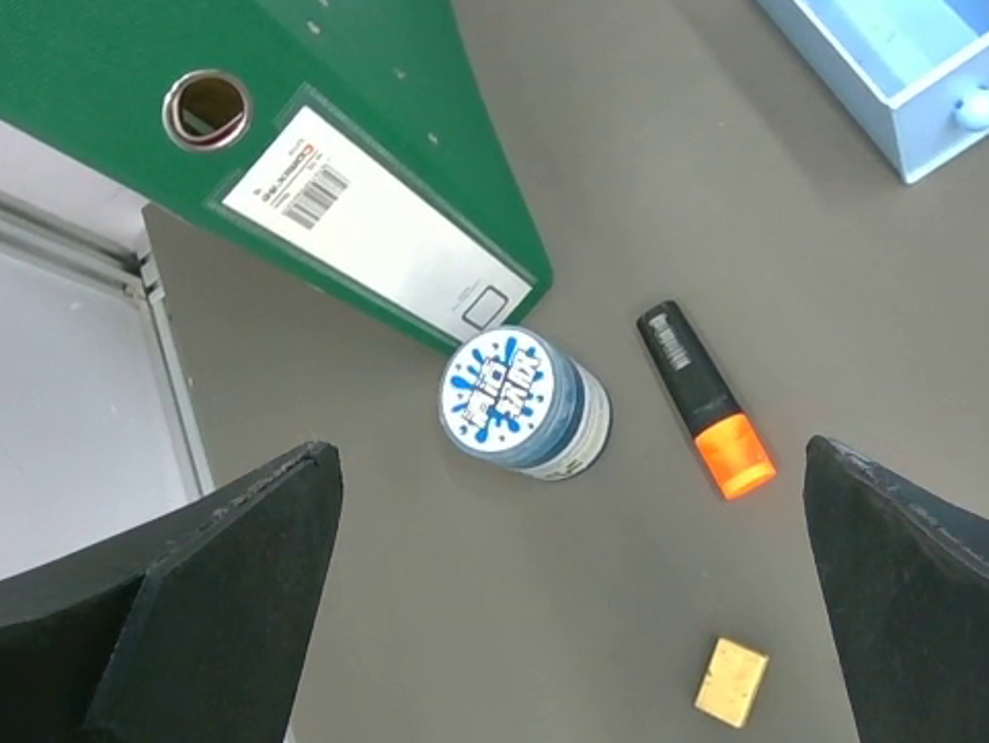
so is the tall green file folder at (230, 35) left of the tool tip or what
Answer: Yes
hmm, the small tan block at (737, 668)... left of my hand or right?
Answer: right
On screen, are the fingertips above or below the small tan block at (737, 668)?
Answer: Above
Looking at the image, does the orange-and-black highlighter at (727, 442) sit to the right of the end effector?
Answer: Yes
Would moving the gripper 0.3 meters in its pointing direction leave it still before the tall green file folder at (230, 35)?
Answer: No
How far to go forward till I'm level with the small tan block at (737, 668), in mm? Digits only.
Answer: 41
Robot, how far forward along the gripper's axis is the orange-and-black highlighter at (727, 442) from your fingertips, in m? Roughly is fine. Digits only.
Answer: 0.13
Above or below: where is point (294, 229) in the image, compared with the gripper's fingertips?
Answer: Above
